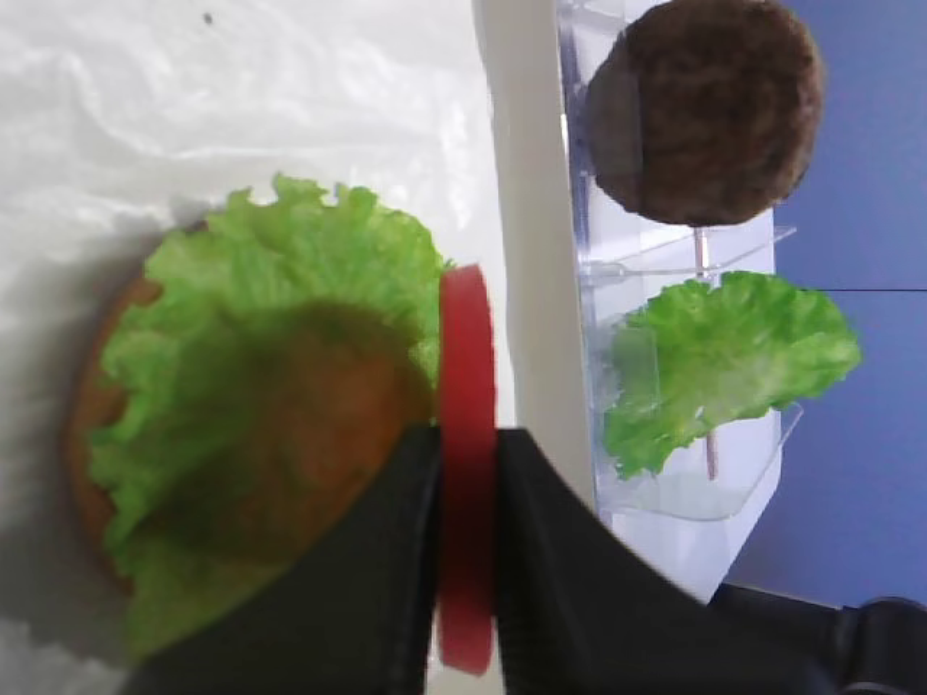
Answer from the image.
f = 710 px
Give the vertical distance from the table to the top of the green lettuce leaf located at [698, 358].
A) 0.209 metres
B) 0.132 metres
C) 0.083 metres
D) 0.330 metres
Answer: C
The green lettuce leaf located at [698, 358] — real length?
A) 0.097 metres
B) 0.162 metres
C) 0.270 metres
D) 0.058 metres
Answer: A
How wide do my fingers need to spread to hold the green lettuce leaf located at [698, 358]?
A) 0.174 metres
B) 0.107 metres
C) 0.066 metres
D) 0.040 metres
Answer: C
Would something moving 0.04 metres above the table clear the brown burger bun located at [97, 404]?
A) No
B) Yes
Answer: B
